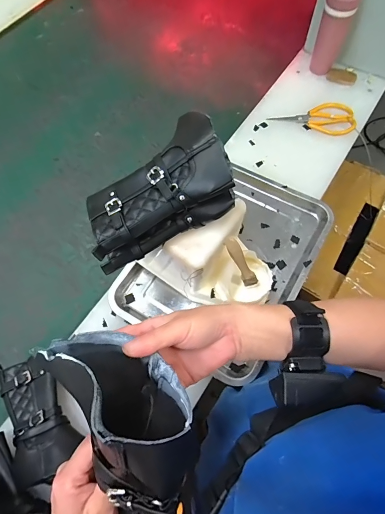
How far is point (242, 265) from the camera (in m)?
0.47
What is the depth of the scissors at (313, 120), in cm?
72.1
